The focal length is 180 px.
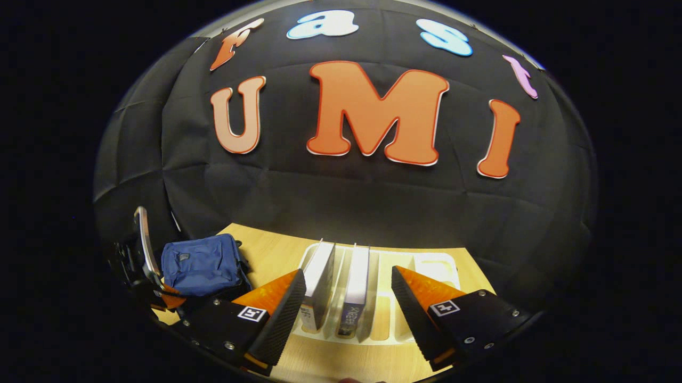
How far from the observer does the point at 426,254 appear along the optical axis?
1.159 ft

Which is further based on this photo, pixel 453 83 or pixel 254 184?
pixel 254 184

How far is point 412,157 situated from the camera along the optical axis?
0.435 m

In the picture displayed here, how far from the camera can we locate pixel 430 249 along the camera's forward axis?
0.627 meters

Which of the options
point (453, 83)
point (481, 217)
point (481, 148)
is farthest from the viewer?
point (481, 217)

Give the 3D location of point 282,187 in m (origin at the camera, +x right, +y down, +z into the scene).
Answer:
(-0.208, -0.032, 0.560)

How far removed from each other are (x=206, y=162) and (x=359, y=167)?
0.629m

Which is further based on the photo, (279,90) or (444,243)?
(444,243)

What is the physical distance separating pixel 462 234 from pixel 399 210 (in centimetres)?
32.2

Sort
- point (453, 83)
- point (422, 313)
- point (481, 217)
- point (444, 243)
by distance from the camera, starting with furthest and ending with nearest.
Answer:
point (444, 243) > point (481, 217) > point (453, 83) > point (422, 313)

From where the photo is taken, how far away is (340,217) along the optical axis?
59.2cm

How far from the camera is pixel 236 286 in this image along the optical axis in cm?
31.7

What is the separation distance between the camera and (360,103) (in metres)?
0.384

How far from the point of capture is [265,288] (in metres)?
0.103

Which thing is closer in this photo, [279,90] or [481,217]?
[279,90]

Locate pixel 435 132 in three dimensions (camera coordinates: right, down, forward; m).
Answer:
(0.248, -0.195, 0.390)

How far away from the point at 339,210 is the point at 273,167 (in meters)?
0.275

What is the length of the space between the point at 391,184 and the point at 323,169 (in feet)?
0.674

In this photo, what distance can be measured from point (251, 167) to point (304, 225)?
317 mm

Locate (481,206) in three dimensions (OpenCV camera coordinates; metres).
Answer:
(0.504, 0.043, 0.481)

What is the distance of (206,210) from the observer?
2.110ft

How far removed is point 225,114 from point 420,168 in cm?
68.6

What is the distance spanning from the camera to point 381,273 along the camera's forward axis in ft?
1.268
